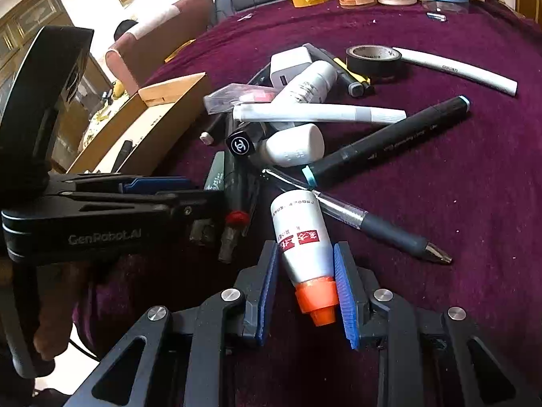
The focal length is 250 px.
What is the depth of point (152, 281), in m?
0.155
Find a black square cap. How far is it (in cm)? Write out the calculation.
Position in the image: (240, 144)
Opposite edges: (233, 133), (246, 155)
Size in the image = √((246 - 233)² + (155 - 133)²) = 26 px
Physical size ≈ 1.8 cm
Depth = focal length · physical size / size in the image = 250 · 1.8 / 26 = 17.3 cm
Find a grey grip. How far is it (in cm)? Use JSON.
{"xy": [372, 221], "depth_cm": 13.3}
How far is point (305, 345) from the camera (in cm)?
11.0
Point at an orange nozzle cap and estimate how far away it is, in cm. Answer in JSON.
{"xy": [316, 294], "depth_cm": 10.3}
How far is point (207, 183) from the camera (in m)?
0.184
